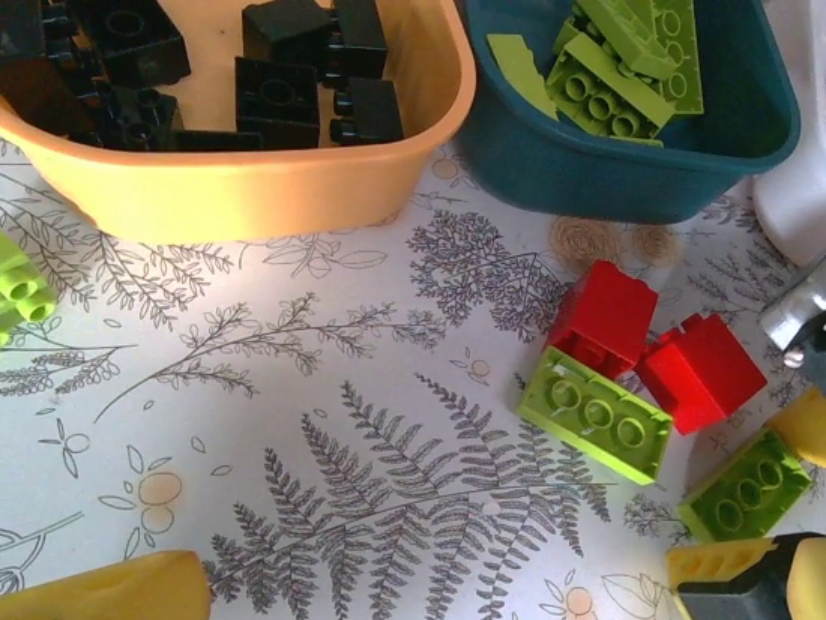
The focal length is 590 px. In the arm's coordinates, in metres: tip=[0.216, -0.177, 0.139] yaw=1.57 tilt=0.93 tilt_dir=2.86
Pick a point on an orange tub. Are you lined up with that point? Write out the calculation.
Orange tub: pixel (141, 195)
Spot straight below the gripper: (372, 603)
Gap right in the picture ≈ -0.087 m
Gap up in the picture ≈ 0.114 m
Picture right, in the arm's axes = (cos(yaw), sin(yaw)) = (cos(1.57), sin(1.57)) = (0.001, 1.000)
Picture up, in the arm's axes = (-sin(yaw), cos(yaw)) = (-1.000, 0.001)
Move = gap right · picture right + gap up · picture up = -0.087 · (0.001, 1.000) + 0.114 · (-1.000, 0.001) = (-0.114, -0.087) m
New position = tip + move = (0.216, -0.177) + (-0.114, -0.087) = (0.102, -0.264) m
Distance to move = √((-0.114)² + (-0.087)²) = 0.143 m
Lined up (within 0.02 m)? 0.143 ≥ 0.02, so no
